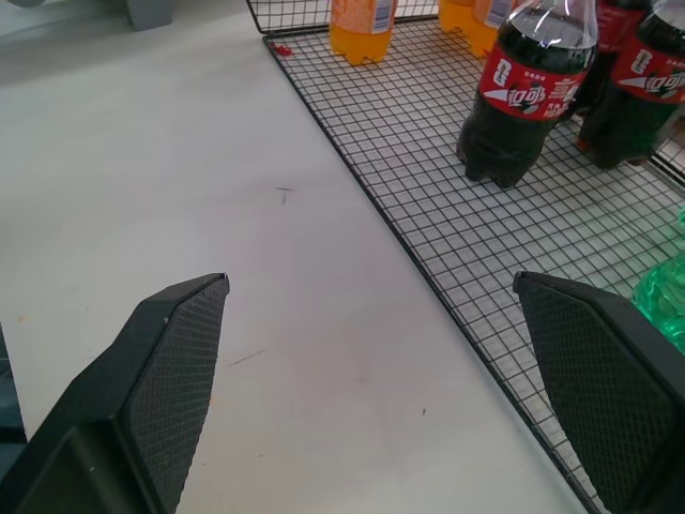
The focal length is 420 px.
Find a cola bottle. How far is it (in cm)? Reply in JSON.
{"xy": [521, 90], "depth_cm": 26.6}
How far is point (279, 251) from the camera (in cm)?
26.8
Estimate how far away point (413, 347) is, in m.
0.24
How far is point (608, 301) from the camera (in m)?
0.07
